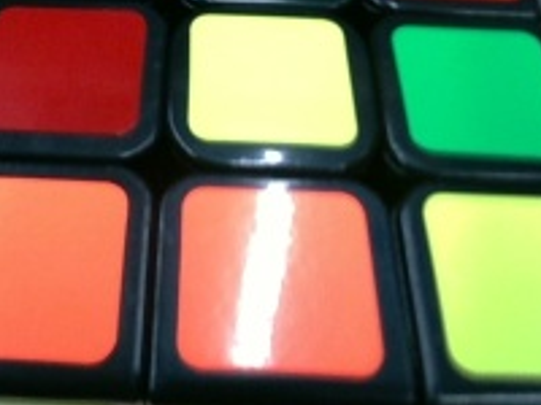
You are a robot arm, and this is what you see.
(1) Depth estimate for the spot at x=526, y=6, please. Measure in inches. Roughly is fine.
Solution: 3 inches
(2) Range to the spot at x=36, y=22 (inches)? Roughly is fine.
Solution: 3 inches
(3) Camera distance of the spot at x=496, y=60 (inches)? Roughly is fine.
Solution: 3 inches
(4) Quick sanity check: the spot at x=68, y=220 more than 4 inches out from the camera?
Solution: no
